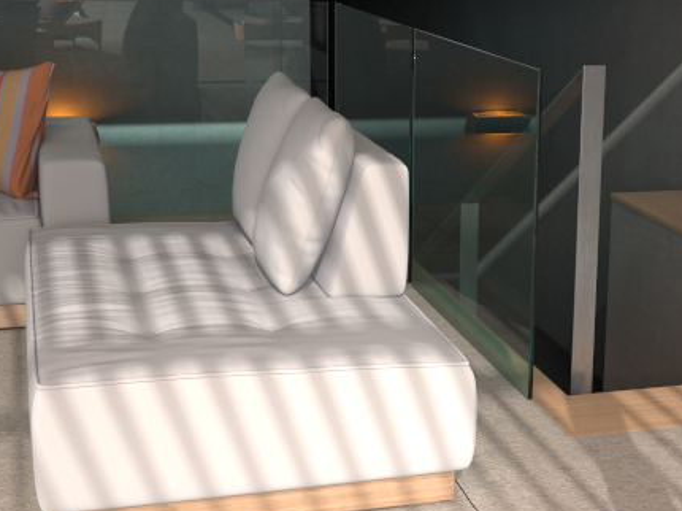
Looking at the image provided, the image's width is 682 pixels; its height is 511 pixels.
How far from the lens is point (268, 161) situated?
4247 millimetres

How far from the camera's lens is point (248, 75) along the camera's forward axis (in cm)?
651

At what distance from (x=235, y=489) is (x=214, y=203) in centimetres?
349

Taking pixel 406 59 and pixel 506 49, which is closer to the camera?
pixel 406 59

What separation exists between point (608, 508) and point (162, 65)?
3678 mm

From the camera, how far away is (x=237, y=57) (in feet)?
21.3

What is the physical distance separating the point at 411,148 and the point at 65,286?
1.83m

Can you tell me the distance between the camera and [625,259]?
7033 mm

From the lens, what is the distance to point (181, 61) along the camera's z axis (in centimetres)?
643

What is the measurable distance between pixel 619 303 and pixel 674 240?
770 millimetres

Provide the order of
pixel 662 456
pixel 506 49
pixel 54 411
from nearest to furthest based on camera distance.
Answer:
1. pixel 54 411
2. pixel 662 456
3. pixel 506 49

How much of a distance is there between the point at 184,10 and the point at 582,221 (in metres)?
2.82

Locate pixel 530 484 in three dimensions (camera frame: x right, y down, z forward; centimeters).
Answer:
(48, 58, 352)

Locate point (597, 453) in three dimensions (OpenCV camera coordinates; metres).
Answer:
(0.69, 0.53, 3.72)

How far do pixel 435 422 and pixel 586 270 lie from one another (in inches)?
42.8

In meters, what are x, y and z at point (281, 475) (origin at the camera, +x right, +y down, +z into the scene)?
(-0.13, 0.50, 3.25)

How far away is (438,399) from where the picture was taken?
3.29 m

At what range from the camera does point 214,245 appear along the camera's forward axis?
4393 millimetres

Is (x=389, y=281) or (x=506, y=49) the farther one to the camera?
(x=506, y=49)

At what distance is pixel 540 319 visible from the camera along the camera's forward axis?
32.6 feet

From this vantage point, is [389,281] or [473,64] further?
[473,64]

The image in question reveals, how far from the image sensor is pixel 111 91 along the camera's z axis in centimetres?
640

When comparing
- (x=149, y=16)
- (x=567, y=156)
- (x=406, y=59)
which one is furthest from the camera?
(x=567, y=156)
